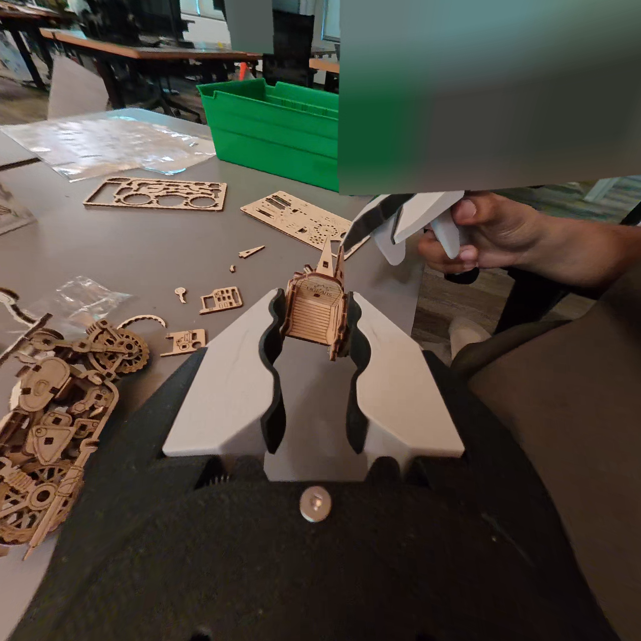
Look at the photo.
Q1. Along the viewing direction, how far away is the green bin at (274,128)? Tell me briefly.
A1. The camera is separated from the green bin at (274,128) by 42.1cm.

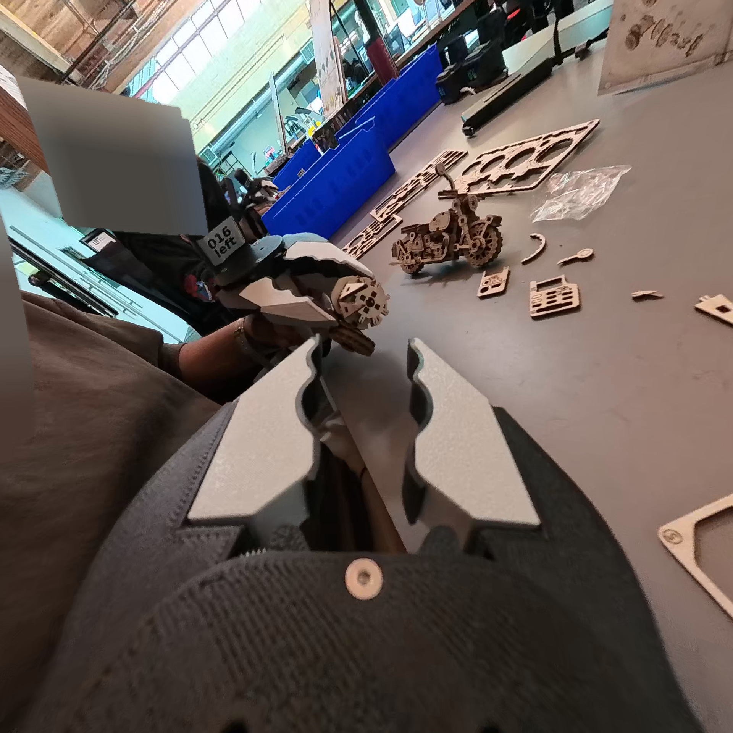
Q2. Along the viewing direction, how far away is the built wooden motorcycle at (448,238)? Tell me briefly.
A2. The camera is separated from the built wooden motorcycle at (448,238) by 28.5cm.

